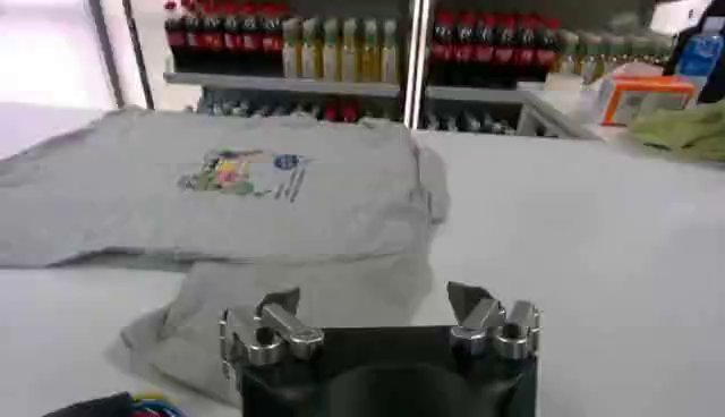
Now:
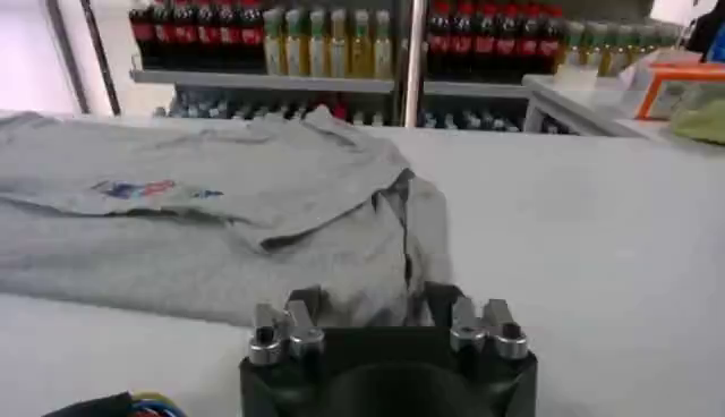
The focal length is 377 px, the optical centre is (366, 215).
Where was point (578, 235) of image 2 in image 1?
[500, 210]
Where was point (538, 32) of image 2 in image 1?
[535, 42]
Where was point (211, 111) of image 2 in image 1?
[234, 110]
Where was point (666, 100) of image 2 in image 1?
[627, 108]
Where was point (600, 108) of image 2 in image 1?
[577, 114]
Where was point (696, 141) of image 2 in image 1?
[646, 145]
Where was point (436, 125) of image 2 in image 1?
[439, 127]
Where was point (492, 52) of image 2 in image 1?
[491, 61]
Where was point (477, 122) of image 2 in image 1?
[476, 125]
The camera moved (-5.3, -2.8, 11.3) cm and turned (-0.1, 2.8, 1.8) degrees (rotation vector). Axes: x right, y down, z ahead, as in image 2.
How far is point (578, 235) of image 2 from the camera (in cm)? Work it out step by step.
Match in image 1: (500, 210)
Lens distortion: small
With the camera's turn undone = (500, 210) rotated by (0.1, -2.8, -1.8) degrees = (479, 206)
Parallax in x = 479 - 578 = -99 px
Pixels from centre = 479 - 366 = 113 px
Depth = (focal length * move right - pixels from centre * move ahead) / parallax = (377 * (-5.3) - 113 * 11.3) / (-99) = (-1998.1 - 1276.9) / (-99) = -3275 / (-99) = 33.1 cm
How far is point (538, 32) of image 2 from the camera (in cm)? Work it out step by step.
Match in image 1: (535, 42)
Lens distortion: small
With the camera's turn undone = (535, 42) rotated by (0.1, -2.8, -1.8) degrees = (508, 40)
Parallax in x = 508 - 538 = -30 px
Pixels from centre = 508 - 366 = 142 px
Depth = (focal length * move right - pixels from centre * move ahead) / parallax = (377 * (-5.3) - 142 * 11.3) / (-30) = (-1998.1 - 1604.6) / (-30) = -3602.7 / (-30) = 120.1 cm
